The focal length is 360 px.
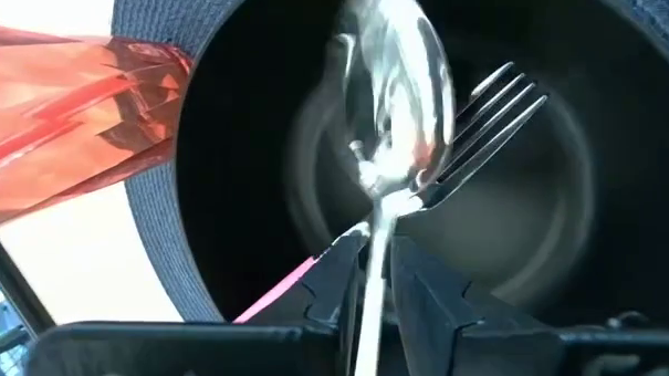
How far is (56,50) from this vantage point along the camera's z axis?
145 mm

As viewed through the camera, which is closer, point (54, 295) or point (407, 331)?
point (407, 331)

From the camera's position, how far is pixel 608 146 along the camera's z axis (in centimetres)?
11.5

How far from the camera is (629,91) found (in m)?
0.106

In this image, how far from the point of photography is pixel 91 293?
1.274ft

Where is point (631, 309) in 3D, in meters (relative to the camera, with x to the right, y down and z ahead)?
(0.106, 0.043, 0.124)

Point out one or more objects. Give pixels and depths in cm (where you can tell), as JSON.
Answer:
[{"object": "pink handle", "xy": [278, 293]}, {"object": "silver spoon", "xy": [394, 94], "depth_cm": 9.5}, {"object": "fork", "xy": [499, 104], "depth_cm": 12.8}]

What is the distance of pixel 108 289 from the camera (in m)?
0.360

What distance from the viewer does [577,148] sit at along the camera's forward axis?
0.121 meters

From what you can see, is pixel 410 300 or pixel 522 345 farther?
pixel 410 300

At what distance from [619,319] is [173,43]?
0.800ft

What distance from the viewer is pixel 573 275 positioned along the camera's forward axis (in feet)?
0.437

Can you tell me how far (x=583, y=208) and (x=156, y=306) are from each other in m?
0.330

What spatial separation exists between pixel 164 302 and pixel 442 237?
0.260 metres

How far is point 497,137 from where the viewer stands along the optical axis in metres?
0.132

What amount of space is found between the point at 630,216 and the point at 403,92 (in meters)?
0.092

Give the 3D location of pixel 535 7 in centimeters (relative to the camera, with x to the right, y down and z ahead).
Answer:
(6.3, -5.6, 11.0)

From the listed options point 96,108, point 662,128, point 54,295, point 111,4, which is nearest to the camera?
point 662,128
